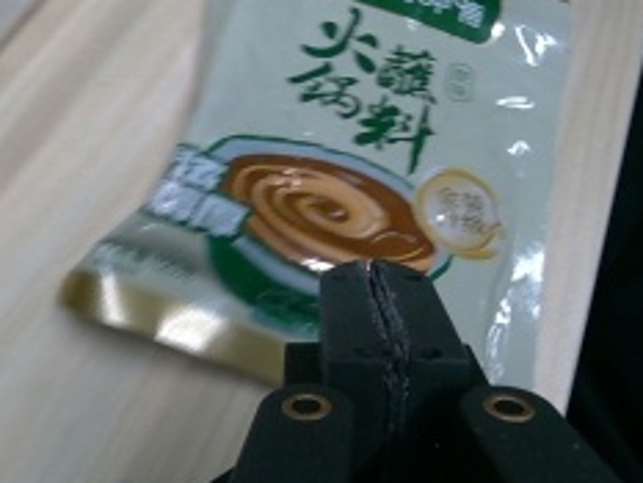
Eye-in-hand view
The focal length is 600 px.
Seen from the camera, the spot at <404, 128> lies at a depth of 7 inches.
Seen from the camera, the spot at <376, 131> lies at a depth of 7 inches.
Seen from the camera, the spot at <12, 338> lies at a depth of 6 inches.
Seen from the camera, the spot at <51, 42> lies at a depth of 8 inches.
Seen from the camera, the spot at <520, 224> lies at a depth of 7 inches.
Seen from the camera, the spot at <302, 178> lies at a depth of 7 inches.
